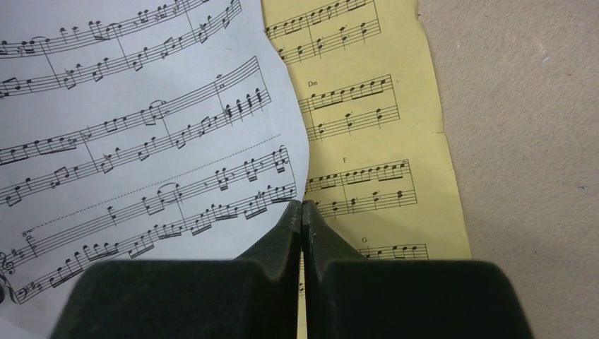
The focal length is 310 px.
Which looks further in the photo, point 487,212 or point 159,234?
point 159,234

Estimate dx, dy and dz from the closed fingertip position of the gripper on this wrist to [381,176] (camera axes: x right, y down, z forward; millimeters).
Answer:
(40, -14, 5)

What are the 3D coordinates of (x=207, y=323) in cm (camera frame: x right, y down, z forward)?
(-1.0, 1.5, 3.0)

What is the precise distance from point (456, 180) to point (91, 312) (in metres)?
0.146

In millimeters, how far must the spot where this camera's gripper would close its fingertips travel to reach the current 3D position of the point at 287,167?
24

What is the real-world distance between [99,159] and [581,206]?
0.243m

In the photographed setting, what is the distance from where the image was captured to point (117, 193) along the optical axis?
0.584 feet

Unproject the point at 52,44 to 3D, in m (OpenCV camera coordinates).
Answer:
(-0.144, -0.074, 0.173)

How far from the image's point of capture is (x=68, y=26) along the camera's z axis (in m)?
0.172

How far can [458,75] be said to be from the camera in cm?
13.8

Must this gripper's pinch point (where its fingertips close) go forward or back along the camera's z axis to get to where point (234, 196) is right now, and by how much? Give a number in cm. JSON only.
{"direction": "forward", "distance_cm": 2.0}

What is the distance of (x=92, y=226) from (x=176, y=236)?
0.171ft

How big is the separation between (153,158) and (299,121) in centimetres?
8.7

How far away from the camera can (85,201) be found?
0.586ft

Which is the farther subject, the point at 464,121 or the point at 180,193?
the point at 180,193

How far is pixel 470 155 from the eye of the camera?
0.460 feet

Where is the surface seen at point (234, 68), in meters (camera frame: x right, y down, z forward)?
(-0.037, -0.056, 0.162)

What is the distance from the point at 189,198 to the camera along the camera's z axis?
0.571 ft

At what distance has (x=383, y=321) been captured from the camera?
30 millimetres

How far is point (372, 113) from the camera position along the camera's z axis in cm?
15.3

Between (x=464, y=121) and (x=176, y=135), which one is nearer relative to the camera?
(x=464, y=121)

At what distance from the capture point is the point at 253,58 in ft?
0.527

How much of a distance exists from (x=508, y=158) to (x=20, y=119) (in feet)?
0.847

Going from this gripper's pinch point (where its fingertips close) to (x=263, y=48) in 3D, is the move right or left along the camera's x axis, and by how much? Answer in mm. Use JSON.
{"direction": "left", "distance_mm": 20}

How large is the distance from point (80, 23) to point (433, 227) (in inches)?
8.65
